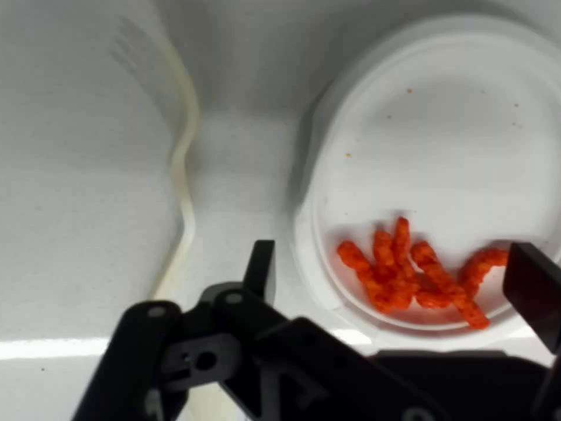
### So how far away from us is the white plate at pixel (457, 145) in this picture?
0.190 m

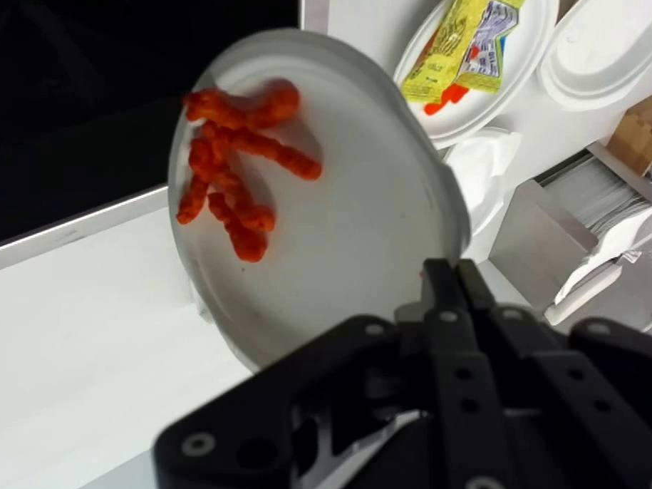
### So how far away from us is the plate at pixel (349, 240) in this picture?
0.194 m

